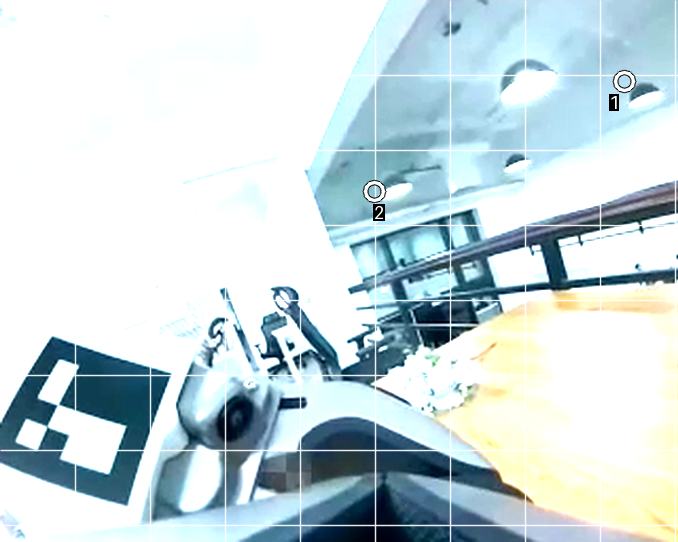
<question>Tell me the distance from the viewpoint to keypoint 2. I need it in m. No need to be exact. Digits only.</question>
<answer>5.0</answer>
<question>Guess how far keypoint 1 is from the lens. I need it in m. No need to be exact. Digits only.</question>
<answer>3.1</answer>
